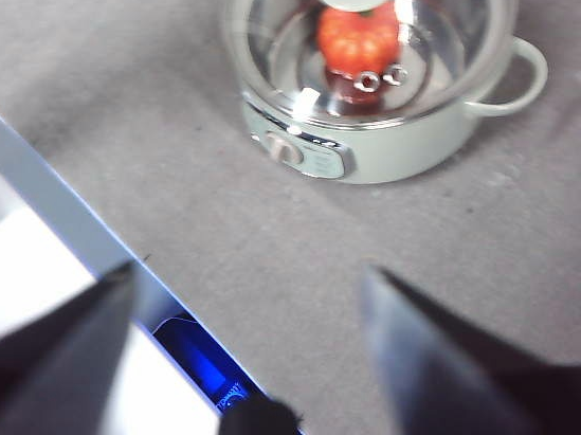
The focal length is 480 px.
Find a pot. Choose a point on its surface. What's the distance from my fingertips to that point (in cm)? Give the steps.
Where the fingertips would meet: pixel (250, 271), depth: about 13.4 cm
Pot: pixel (380, 153), depth: about 39.7 cm
Ahead = object depth - fingertip depth = 39.7 - 13.4 = 26.3 cm
Right of the fingertips: about 10.8 cm
Down from the fingertips: about -4.7 cm
Total distance = sqrt(ahead^2 + right^2 + down^2) = sqrt(26.3^2 + 10.8^2 + (-4.7)^2) = 28.8 cm
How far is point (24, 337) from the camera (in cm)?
8.6
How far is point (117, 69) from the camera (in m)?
0.610
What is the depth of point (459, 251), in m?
0.445
